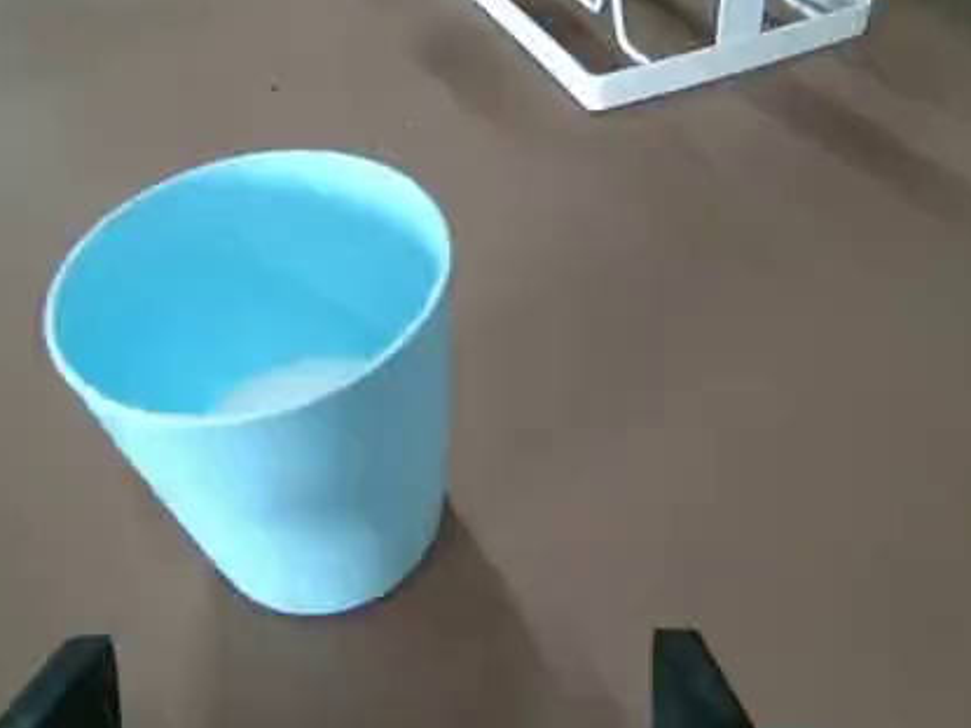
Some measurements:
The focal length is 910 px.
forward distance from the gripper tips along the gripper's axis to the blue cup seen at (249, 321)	6.8cm.
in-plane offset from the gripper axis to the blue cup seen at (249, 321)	Left by 3.8cm; up by 4.7cm.
